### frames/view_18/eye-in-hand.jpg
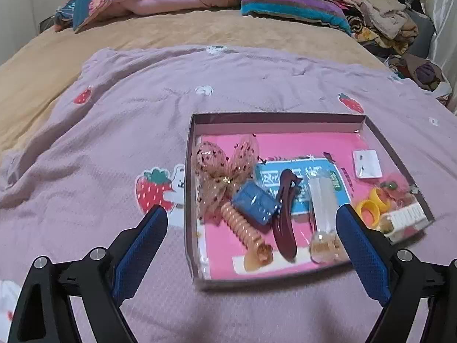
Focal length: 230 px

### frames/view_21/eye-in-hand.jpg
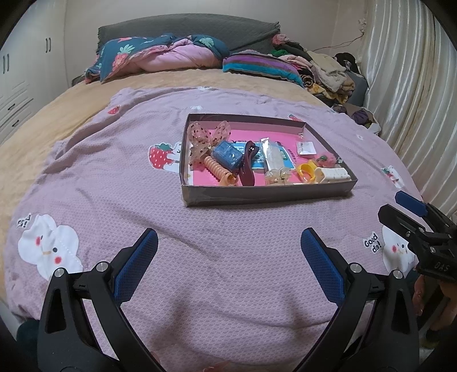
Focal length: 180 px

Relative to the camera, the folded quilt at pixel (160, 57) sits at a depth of 36.3 inches.
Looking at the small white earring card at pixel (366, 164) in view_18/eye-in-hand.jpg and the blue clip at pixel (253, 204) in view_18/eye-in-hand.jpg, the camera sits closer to the blue clip.
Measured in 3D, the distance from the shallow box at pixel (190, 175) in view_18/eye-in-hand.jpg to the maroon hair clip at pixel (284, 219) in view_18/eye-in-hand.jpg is 4.4 inches.
